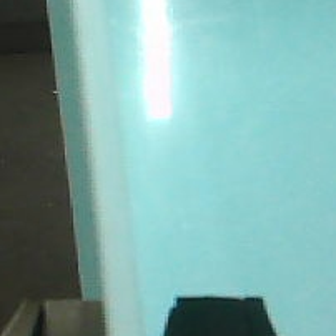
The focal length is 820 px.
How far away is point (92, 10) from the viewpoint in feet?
0.388

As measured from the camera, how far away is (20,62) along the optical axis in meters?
0.824

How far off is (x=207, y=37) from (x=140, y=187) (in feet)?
0.146

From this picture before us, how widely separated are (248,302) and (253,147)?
0.100 metres

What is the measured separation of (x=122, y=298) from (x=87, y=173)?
2.5 cm

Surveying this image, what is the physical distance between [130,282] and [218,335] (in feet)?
0.040

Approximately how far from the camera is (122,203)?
0.113m

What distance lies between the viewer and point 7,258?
671 millimetres

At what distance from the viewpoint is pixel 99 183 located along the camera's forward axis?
11.4 cm

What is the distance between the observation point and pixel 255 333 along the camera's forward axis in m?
0.101

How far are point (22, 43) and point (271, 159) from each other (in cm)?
64.4

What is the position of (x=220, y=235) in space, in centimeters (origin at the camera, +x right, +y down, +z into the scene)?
(1.2, 1.6, 19.5)

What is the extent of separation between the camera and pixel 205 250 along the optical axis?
0.192 m

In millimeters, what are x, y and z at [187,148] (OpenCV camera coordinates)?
(5, -5, 199)

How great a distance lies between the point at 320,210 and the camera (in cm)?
20.3

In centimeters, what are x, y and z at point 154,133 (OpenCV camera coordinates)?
(-0.3, -0.8, 20.0)

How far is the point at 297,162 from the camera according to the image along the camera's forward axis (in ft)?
0.672

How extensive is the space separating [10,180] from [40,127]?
0.283 feet
